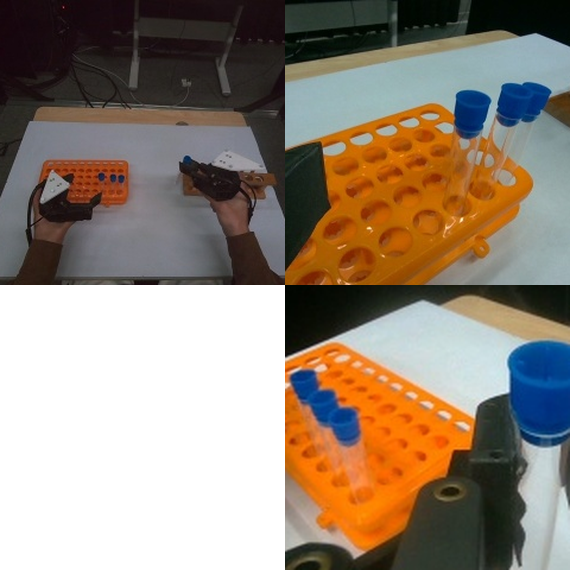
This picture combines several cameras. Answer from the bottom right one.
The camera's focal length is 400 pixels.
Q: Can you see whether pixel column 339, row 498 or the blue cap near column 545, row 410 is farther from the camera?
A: pixel column 339, row 498
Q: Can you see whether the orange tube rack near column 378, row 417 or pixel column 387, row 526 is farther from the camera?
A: orange tube rack near column 378, row 417
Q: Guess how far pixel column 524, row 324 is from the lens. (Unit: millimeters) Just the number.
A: 579
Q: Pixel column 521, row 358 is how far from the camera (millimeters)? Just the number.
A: 72
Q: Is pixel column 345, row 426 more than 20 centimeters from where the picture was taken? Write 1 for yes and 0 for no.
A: 1
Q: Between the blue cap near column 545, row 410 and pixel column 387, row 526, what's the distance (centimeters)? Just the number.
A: 23.5
